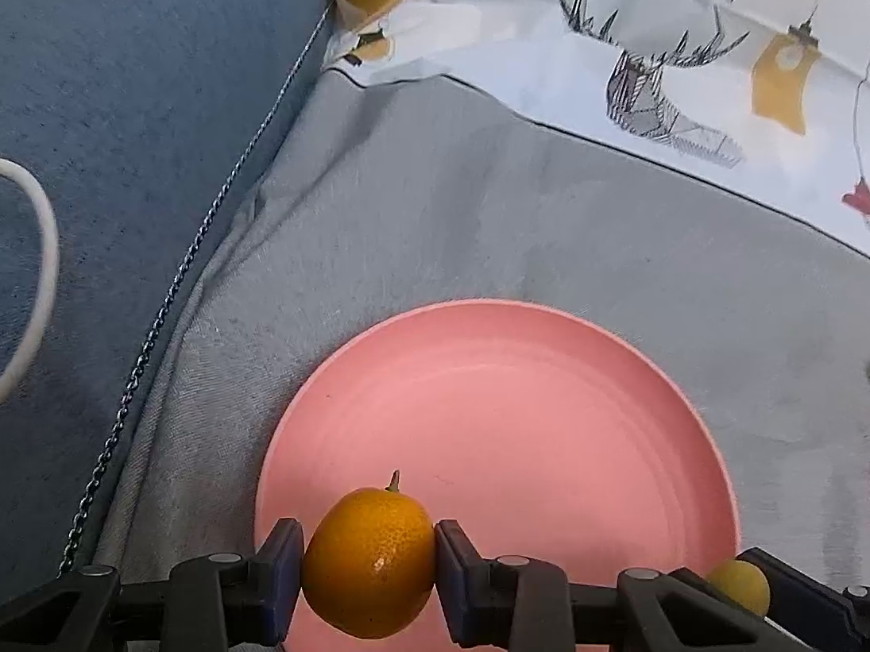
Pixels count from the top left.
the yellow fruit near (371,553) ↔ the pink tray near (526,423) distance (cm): 13.3
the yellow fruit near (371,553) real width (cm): 3.5
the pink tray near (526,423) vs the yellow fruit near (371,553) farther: pink tray
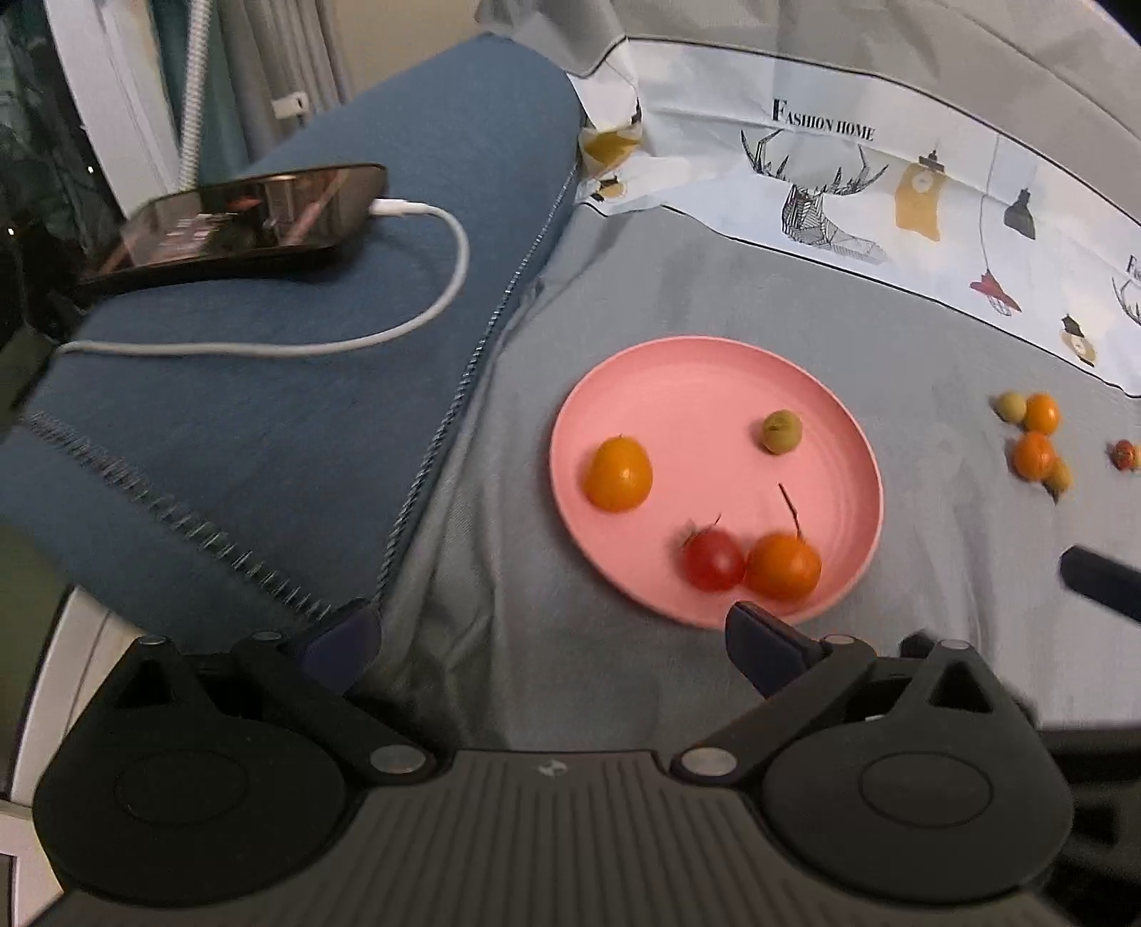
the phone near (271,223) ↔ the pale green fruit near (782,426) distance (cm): 28.9
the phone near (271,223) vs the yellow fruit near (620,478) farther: yellow fruit
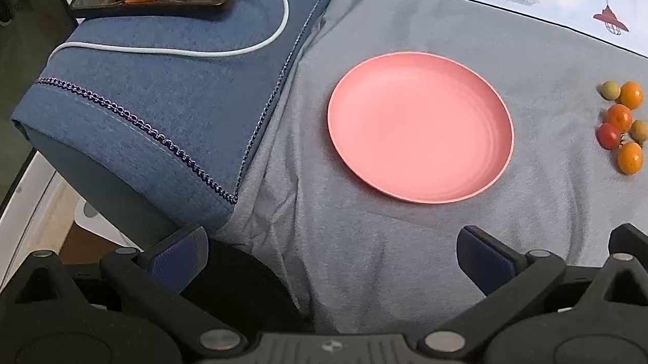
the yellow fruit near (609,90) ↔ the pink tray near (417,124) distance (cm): 28.9
